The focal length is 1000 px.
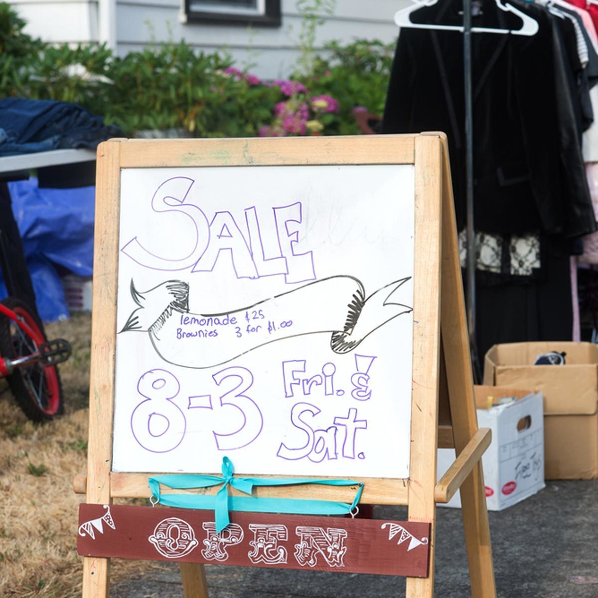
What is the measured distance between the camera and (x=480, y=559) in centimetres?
261

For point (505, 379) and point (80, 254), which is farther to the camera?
point (80, 254)

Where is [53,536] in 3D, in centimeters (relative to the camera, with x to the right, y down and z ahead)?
(-87, 84, 354)

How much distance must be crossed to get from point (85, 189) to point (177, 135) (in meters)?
0.88

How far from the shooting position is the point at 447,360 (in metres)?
2.53

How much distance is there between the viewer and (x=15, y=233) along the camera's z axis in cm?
502

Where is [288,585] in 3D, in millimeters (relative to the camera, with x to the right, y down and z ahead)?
(-33, 924, 3211)

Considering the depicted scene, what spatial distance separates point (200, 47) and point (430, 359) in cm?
589

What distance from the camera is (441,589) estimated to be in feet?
10.3

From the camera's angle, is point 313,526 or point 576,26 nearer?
point 313,526

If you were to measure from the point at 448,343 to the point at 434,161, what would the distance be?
0.49m

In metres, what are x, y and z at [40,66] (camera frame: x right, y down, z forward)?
(-1.76, -1.58, 6.76)

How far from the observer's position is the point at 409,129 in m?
4.90

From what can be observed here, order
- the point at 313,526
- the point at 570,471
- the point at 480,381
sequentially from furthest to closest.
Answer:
the point at 480,381 → the point at 570,471 → the point at 313,526

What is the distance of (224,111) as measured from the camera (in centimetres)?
721

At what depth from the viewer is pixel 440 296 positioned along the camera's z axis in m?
2.39

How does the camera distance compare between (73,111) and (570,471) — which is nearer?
(570,471)

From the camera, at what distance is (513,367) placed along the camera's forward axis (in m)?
4.16

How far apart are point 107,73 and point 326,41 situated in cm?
222

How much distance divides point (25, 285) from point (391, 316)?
3208mm

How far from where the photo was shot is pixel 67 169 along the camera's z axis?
5.15 metres

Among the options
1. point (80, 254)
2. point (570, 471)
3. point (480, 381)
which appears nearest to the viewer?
point (570, 471)

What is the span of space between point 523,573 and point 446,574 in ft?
0.81
